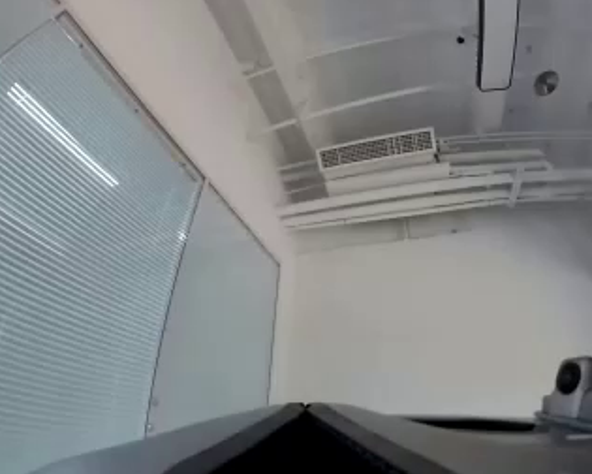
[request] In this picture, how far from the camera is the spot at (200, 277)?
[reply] Estimated at 56.6 inches.
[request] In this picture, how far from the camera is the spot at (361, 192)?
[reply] Estimated at 89.0 inches.
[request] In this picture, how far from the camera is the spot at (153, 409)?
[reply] Estimated at 38.6 inches.
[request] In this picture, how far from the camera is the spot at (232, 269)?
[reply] Estimated at 69.0 inches.
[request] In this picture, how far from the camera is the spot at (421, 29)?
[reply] Estimated at 66.5 inches.
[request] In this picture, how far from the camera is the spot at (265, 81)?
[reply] Estimated at 85.8 inches.
